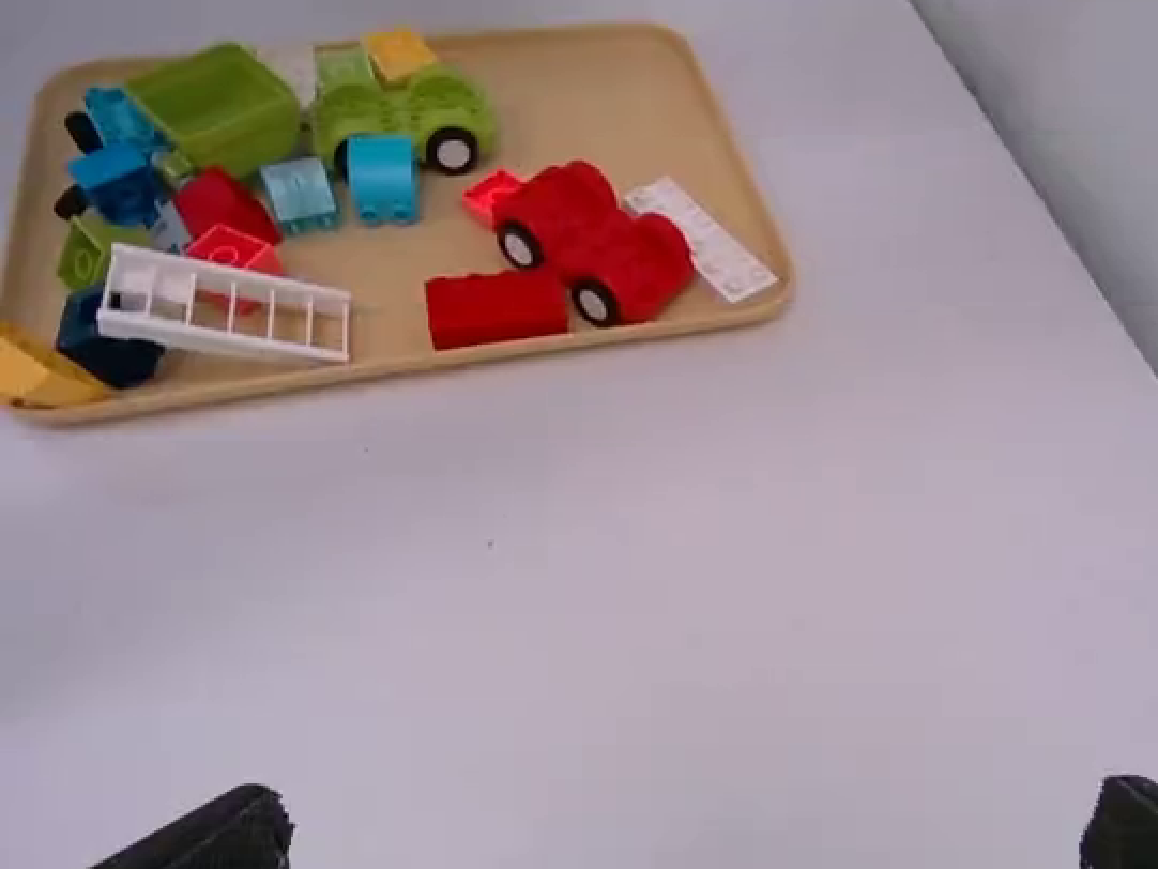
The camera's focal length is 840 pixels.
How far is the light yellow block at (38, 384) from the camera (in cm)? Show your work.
Physical size ≈ 2.3 cm
Edges: (28, 403), (57, 353)
Apparent size = √((57 − 28)² + (403 − 353)²) = 58 px
Distance = focal length × physical size ÷ apparent size = 840 × 2.3 ÷ 58 = 33.3 cm
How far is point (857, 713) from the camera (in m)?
0.329
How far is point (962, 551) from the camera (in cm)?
37.2
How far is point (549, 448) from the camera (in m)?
0.382
